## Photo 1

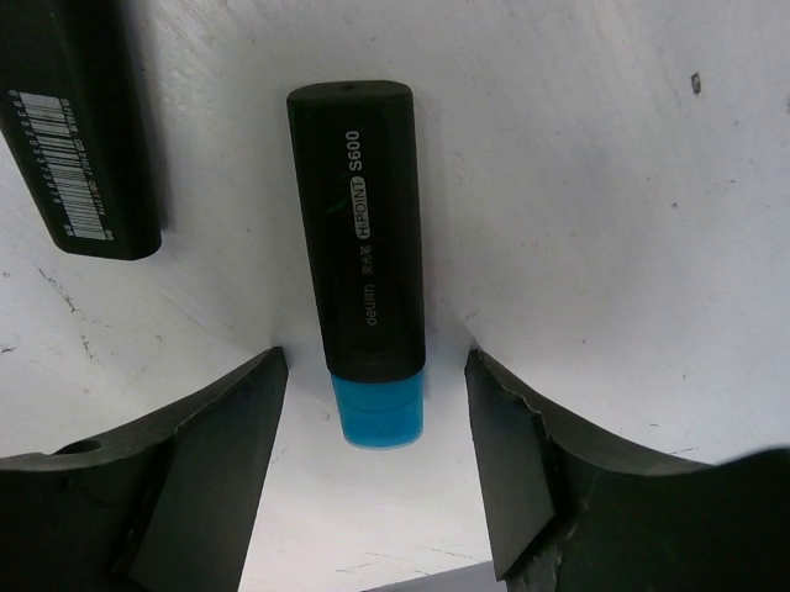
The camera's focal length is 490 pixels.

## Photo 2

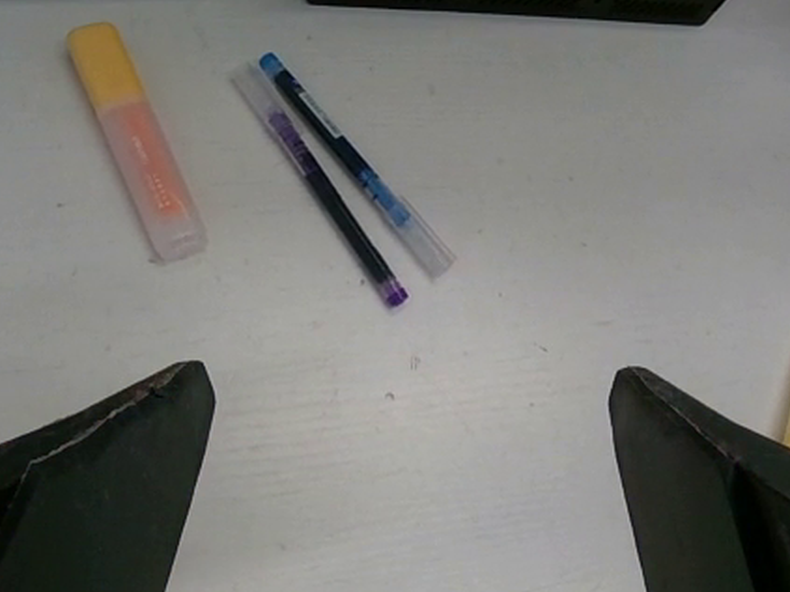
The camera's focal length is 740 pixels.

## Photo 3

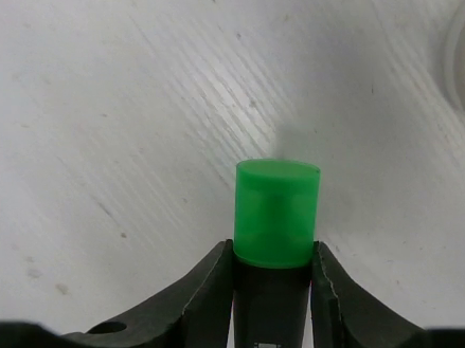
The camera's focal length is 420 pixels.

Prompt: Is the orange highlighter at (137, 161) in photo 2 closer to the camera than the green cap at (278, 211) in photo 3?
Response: No.

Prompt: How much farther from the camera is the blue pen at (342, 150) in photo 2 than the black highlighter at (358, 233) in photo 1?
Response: 25.7 centimeters.

